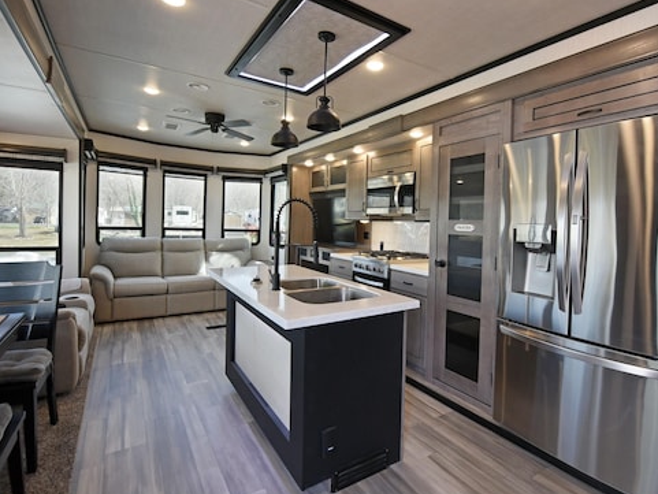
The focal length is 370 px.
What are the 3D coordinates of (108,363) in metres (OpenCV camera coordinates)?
(-2.03, 1.08, 3.72)

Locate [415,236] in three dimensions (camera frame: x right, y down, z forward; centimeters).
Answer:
(101, -13, 424)

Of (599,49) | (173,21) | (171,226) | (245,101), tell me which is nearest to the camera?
(599,49)

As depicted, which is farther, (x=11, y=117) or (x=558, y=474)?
(x=11, y=117)

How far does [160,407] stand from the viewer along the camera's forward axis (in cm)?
289

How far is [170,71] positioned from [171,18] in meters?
0.96

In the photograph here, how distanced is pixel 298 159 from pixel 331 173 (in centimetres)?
72

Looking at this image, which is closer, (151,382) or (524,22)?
(524,22)

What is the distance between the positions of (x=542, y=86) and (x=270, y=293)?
2103mm

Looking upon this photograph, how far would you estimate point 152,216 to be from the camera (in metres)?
6.35

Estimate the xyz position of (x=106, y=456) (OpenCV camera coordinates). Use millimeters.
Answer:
(-1269, 1202, 2312)

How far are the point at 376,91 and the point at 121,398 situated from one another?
3304mm

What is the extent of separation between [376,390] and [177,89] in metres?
3.31

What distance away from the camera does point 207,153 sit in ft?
21.8

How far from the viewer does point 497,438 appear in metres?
2.42

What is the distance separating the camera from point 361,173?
450 cm

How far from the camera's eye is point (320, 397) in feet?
6.36

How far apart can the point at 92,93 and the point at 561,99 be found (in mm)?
4251

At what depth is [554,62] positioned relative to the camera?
2128mm

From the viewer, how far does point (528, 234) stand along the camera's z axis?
219 centimetres

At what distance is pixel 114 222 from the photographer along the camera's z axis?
6122 mm

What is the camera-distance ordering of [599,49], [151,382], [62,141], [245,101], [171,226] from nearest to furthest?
[599,49], [151,382], [245,101], [62,141], [171,226]

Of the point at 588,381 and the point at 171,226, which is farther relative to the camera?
the point at 171,226
